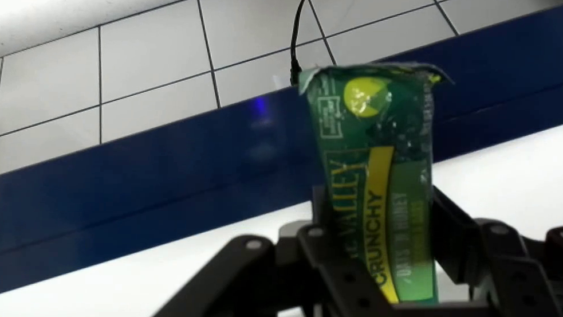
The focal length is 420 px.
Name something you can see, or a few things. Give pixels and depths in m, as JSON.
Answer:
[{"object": "green packet", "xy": [373, 175], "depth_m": 0.136}]

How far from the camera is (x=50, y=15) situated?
80.8 centimetres

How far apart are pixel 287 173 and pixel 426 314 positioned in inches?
5.05

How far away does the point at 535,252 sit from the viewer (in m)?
0.120

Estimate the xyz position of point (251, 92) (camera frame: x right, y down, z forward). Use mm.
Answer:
(-49, -108, 692)

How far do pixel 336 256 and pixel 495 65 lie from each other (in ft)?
0.545

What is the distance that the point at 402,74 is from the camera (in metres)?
0.129

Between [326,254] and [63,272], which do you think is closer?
[326,254]

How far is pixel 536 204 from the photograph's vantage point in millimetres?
259

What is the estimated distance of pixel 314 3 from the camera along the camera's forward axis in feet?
2.511

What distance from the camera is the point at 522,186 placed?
0.235 meters

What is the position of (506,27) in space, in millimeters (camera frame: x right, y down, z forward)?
(125, -73, 228)

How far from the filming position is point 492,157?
20.5cm

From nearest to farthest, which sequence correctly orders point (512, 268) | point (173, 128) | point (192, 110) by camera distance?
point (512, 268) → point (173, 128) → point (192, 110)

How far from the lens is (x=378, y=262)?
0.143 m

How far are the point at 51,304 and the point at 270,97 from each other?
163 mm

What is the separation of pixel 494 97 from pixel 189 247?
173 mm

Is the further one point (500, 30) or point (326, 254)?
point (500, 30)
